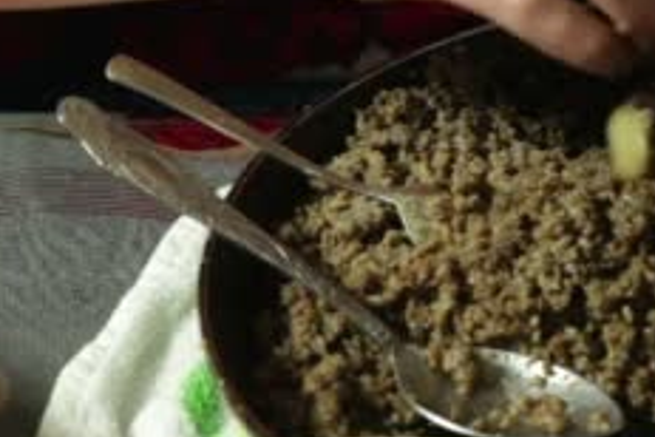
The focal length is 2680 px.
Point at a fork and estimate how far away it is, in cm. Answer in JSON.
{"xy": [267, 146], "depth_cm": 77.7}
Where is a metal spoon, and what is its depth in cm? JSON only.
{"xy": [406, 358], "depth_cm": 71.8}
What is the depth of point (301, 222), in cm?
77.9
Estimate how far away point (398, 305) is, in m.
0.745
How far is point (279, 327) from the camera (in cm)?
74.6
